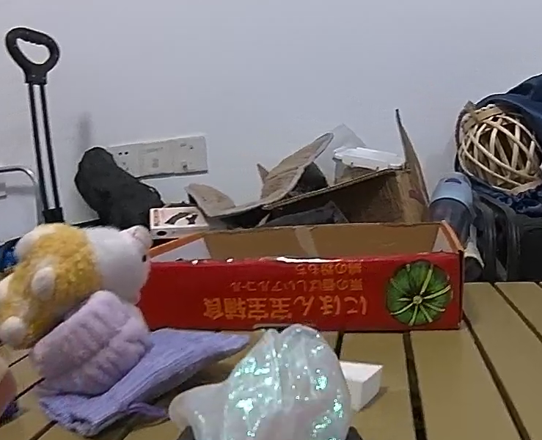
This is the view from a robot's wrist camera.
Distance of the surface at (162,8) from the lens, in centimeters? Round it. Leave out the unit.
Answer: 132
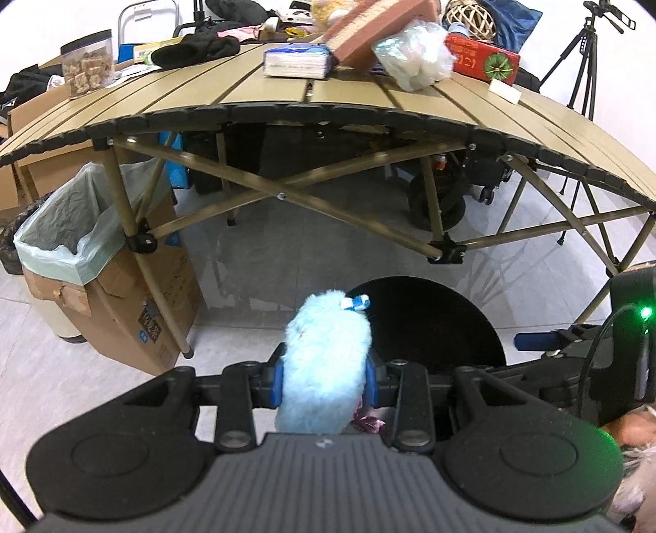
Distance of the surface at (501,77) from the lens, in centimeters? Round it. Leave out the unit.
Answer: 40
